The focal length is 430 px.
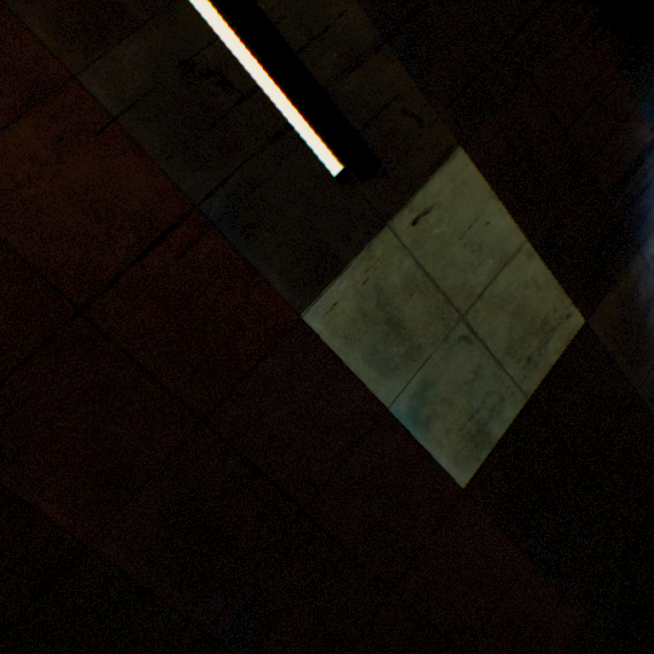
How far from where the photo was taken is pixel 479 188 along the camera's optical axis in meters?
5.69

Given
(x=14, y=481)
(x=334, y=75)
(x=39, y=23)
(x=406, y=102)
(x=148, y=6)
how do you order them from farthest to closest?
(x=406, y=102)
(x=334, y=75)
(x=148, y=6)
(x=39, y=23)
(x=14, y=481)

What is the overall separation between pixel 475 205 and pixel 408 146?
1135 millimetres

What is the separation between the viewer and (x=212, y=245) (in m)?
4.33

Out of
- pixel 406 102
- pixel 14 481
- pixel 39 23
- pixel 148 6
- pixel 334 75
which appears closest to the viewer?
pixel 14 481

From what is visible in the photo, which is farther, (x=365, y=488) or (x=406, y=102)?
(x=406, y=102)

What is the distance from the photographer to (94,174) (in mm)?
3954

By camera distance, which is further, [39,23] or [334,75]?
[334,75]

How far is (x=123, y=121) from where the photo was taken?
4.09 metres

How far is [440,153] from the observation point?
18.0ft

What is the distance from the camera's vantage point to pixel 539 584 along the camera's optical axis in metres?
5.72

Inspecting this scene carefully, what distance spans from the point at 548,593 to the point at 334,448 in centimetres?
391

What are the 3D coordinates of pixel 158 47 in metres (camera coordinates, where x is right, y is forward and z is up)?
(-1.62, 4.27, 2.65)

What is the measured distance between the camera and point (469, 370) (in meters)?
5.47

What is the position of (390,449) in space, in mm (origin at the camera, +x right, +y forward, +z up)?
(739, 4963, -1451)

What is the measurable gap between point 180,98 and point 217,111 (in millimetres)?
367

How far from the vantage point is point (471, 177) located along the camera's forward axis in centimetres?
565

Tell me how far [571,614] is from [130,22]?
8.87 m

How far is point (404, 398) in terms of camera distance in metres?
5.08

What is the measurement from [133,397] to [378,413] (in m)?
2.65

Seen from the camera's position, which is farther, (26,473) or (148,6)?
(148,6)

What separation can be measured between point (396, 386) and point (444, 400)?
2.31ft

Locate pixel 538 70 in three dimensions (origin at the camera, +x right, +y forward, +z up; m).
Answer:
(2.78, 6.19, 3.36)
